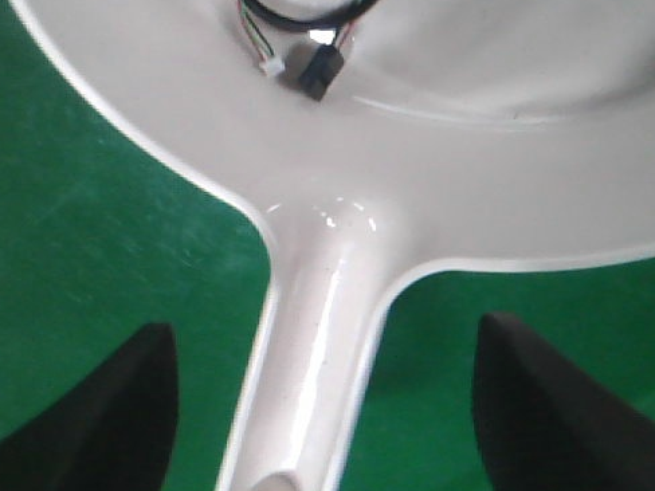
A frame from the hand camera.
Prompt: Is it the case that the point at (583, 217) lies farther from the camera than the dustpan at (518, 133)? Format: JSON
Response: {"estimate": false}

